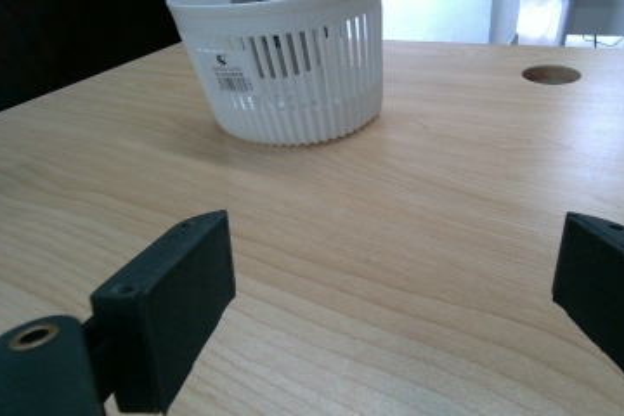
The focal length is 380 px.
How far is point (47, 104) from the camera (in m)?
0.43
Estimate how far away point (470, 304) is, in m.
0.16
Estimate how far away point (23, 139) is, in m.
0.36
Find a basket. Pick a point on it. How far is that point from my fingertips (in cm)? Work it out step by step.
Where the fingertips would meet: at (389, 229), depth ≈ 11.2 cm
Basket: at (288, 54), depth ≈ 23.9 cm
Forward = object depth − fingertip depth = 23.9 − 11.2 = 12.7 cm
Right of the fingertips ≈ -5.4 cm
Down from the fingertips ≈ -10.4 cm
Distance = √(forward² + right² + down²) = √(12.7² + (-5.4)² + (-10.4)²) = 17.3 cm
